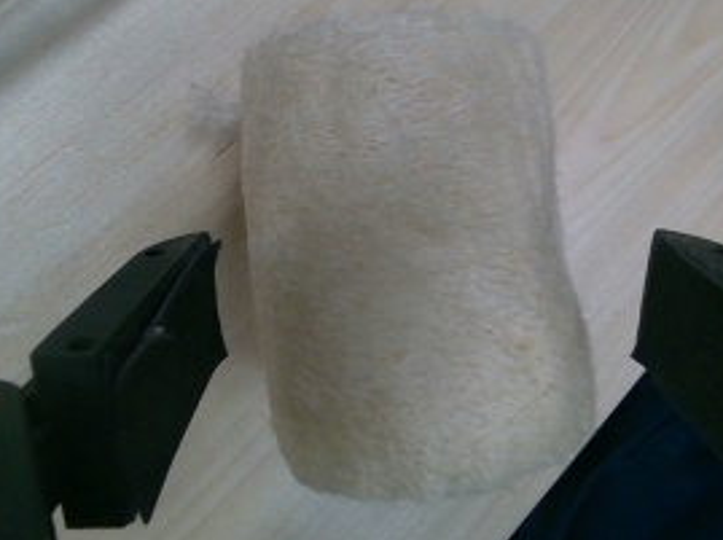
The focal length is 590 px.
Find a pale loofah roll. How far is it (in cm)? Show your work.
Location: (423, 342)
Edges: (382, 16), (442, 493)
Size in the image = sqrt((442 - 382)^2 + (493 - 16)^2) = 481 px
True size ≈ 7.5 cm
Depth = focal length * true size / size in the image = 590 * 7.5 / 481 = 9.2 cm
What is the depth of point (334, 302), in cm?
9.3
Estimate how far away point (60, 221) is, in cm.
12.4
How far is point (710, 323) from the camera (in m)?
0.08
